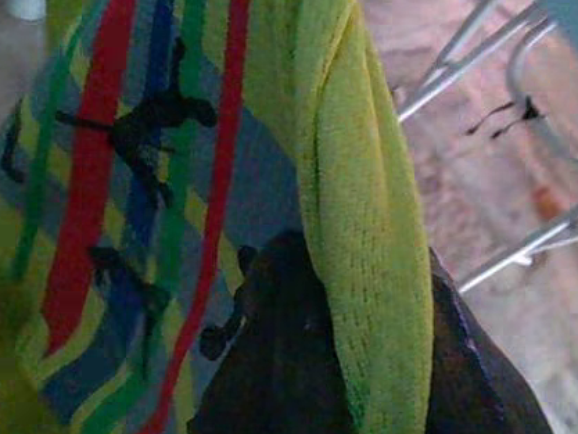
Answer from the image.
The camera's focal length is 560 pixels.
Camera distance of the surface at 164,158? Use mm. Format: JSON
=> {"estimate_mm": 131}
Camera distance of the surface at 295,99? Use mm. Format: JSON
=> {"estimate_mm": 71}
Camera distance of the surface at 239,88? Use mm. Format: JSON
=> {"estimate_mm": 106}
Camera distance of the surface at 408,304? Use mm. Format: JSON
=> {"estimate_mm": 61}
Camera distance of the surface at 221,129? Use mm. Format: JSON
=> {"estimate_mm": 113}
